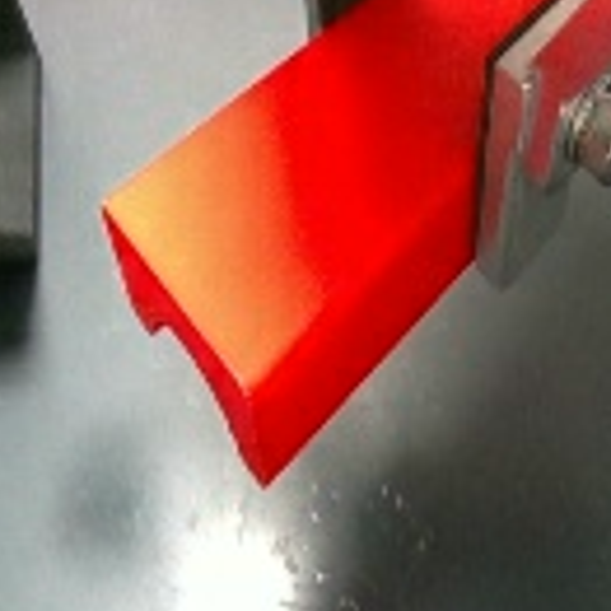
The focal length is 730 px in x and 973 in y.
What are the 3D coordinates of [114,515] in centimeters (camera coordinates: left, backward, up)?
(5.1, -20.5, -4.3)

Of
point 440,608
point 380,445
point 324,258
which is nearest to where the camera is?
point 324,258

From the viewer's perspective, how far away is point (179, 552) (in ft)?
0.65

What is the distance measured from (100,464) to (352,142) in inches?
4.52

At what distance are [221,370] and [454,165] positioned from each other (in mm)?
50

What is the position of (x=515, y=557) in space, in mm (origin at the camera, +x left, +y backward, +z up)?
(-54, -183, -49)

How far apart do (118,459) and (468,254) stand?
11.6cm

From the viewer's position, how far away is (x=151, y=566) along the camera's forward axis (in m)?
0.20

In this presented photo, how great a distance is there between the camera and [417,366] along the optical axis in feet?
0.70

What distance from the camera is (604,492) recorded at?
0.19 meters

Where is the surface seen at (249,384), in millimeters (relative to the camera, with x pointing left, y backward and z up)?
(8, -114, -9)

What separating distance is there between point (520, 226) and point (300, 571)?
95 mm

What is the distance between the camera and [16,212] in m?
0.25

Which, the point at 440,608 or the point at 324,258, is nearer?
the point at 324,258

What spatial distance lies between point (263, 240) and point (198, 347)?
0.02m

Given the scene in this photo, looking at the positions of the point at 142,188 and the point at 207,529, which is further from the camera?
the point at 207,529

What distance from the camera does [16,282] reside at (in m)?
0.25

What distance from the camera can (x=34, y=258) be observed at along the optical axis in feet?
0.81

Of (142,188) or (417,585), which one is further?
(417,585)

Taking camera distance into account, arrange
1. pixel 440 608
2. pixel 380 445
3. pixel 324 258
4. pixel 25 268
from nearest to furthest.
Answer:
pixel 324 258
pixel 440 608
pixel 380 445
pixel 25 268

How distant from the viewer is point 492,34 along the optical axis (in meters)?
0.15

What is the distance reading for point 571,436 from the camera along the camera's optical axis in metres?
0.20

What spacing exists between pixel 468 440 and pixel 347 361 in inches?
3.27
